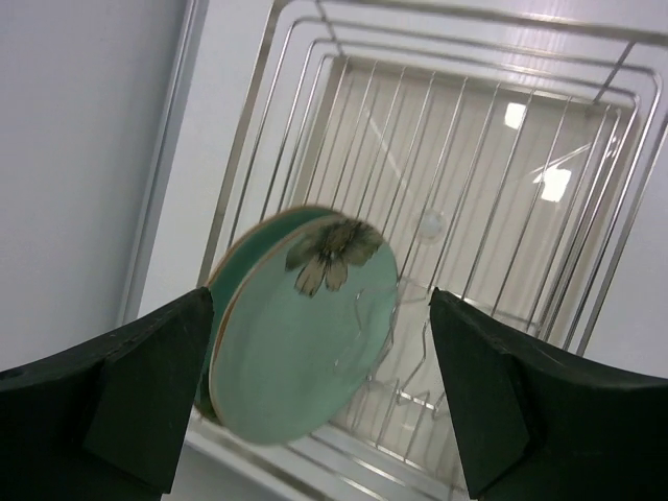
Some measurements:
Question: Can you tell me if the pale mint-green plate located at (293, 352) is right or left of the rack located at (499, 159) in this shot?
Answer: left

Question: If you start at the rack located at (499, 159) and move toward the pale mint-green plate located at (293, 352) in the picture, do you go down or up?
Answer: down

